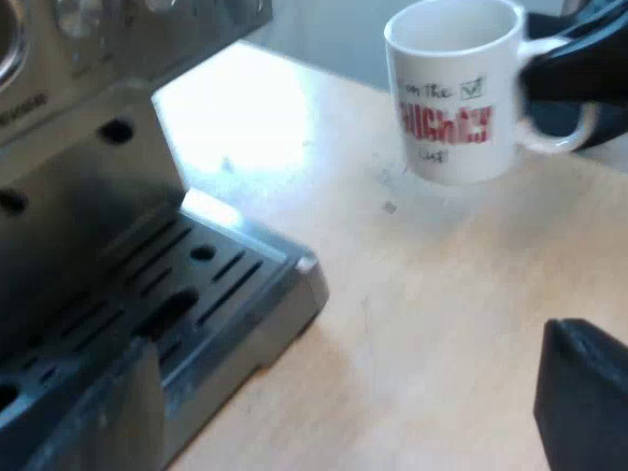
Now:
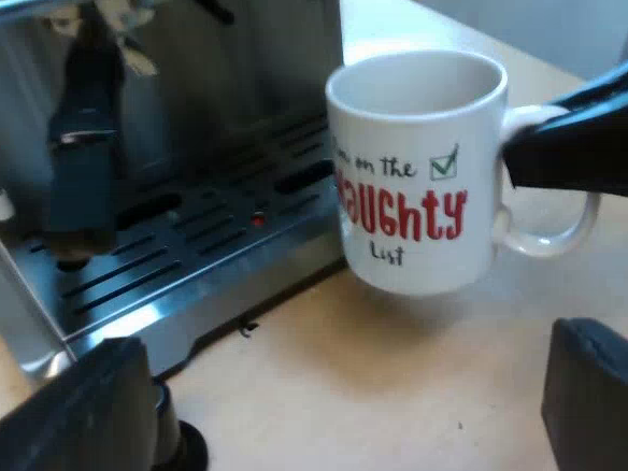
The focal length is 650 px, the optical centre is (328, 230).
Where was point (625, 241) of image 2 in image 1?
[501, 291]
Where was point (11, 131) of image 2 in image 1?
out of view
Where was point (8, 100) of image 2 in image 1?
out of view
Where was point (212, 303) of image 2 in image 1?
out of view
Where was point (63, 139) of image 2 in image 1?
out of view
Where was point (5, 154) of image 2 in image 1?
out of view
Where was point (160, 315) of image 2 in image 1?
out of view
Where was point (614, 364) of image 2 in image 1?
on the gripper
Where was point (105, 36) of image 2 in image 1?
out of view
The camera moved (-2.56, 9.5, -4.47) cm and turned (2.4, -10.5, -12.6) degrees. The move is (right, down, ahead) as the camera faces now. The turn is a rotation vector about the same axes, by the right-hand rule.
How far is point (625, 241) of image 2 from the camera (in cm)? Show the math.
Same point in image 1: (501, 291)
Lens distortion: small
Corrected for the turn = (501, 291) rotated by (-2.4, 10.5, 12.6) degrees = (615, 376)
Parallax in y = 376 - 241 = 135 px
Pixels from centre = 376 - 230 = 146 px
Depth = (focal length * move down - pixels from centre * move ahead) / parallax = (650 * 9.5 - 146 * (-4.47)) / 135 = (6175 - (-652.62)) / 135 = 6827.62 / 135 = 50.6 cm
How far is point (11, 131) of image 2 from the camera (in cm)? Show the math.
Same point in image 1: out of view, so can't triangulate
Depth by eye: about 37.1 cm
